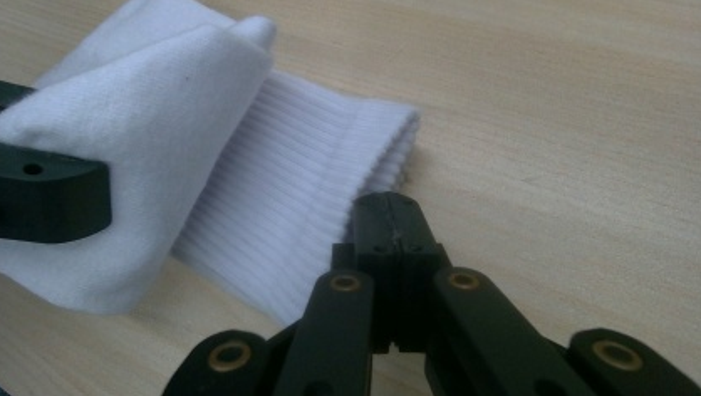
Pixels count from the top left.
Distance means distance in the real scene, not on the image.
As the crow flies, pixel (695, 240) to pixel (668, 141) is 28 mm.
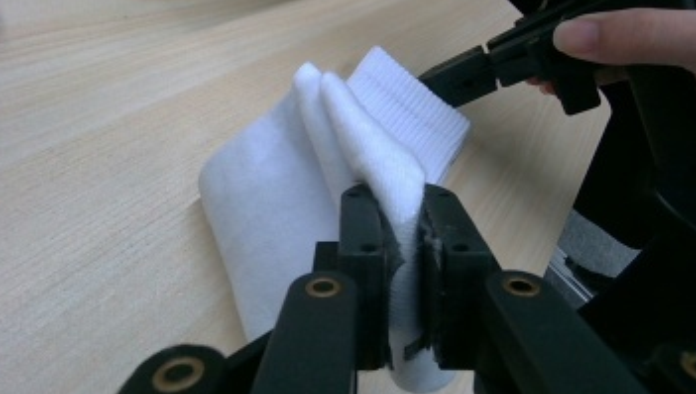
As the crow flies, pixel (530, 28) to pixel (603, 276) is 1167 mm.
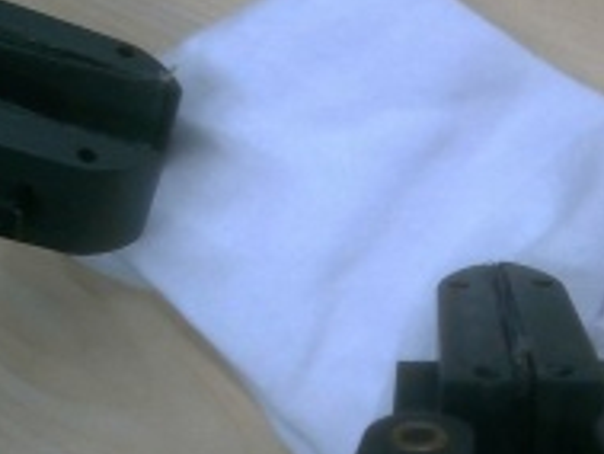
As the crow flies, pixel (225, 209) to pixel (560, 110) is 66 mm.
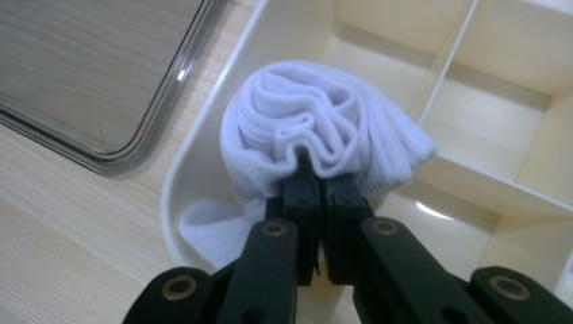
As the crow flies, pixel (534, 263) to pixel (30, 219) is 258 mm.
